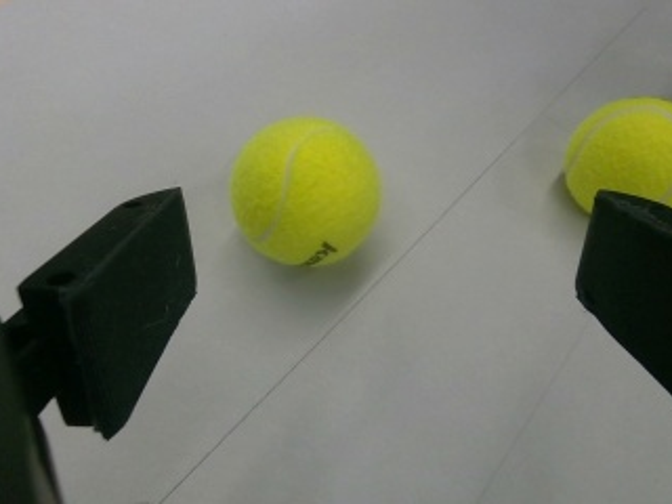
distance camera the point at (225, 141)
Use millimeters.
259 millimeters

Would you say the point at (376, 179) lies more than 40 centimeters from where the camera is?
No

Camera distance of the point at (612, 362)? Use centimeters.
21.6 centimeters

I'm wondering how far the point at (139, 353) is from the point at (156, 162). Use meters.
0.191 meters

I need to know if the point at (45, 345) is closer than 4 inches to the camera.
Yes

